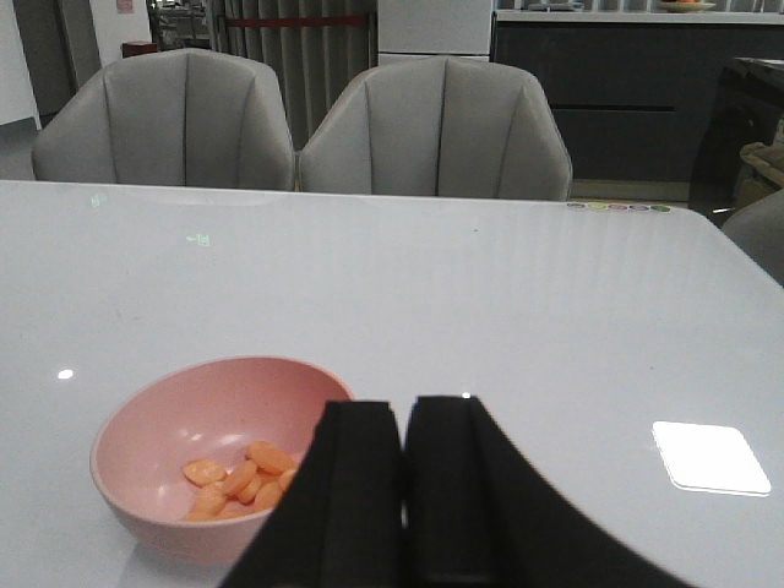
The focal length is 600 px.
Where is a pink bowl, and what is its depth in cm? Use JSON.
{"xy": [213, 407], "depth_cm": 37.4}
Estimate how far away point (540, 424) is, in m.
0.414
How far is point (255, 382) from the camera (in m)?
0.378
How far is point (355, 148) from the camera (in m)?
1.121
